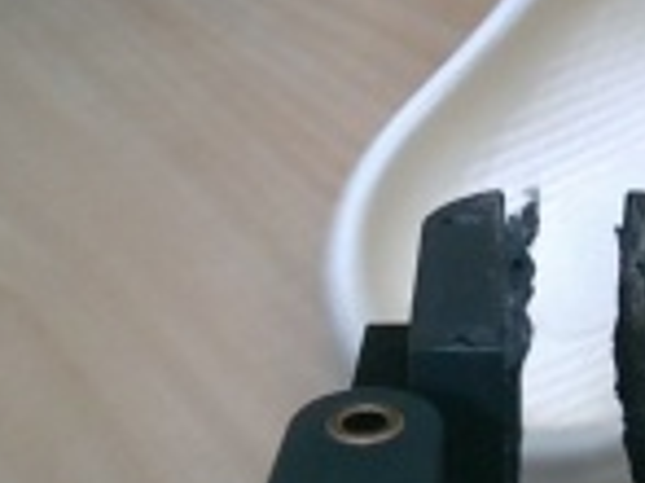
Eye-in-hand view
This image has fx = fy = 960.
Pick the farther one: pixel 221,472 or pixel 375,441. pixel 221,472
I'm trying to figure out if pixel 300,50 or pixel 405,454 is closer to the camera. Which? pixel 405,454
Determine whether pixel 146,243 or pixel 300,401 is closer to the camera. pixel 300,401
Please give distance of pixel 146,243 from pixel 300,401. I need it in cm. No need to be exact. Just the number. 6
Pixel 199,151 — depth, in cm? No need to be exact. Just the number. 24
